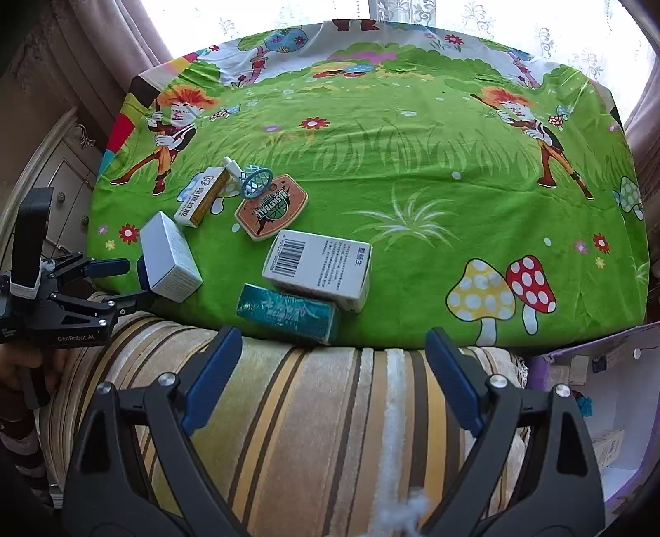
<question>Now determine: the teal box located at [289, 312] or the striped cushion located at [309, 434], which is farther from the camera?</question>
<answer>The teal box.</answer>
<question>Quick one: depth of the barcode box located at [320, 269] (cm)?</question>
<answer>16.6 cm.</answer>
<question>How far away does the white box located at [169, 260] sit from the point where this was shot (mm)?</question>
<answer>184 mm.</answer>
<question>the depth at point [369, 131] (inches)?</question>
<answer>10.9 in.</answer>
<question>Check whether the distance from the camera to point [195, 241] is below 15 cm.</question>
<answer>No.</answer>
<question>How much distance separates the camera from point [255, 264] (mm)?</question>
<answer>219 mm.</answer>
